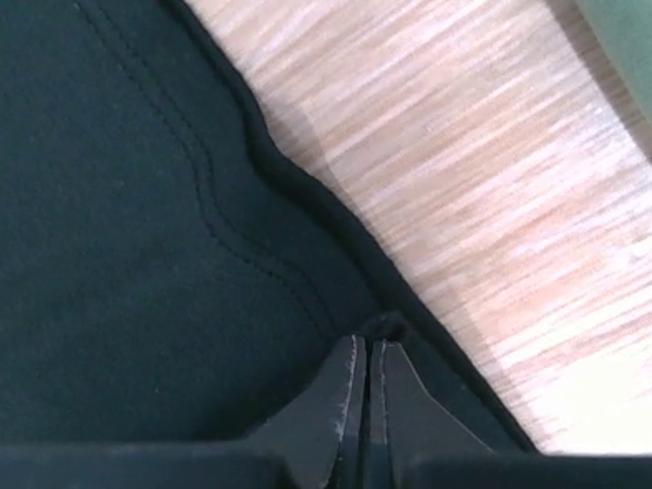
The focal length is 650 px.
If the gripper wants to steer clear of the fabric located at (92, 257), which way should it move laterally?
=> right
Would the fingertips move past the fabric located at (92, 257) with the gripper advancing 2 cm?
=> nope
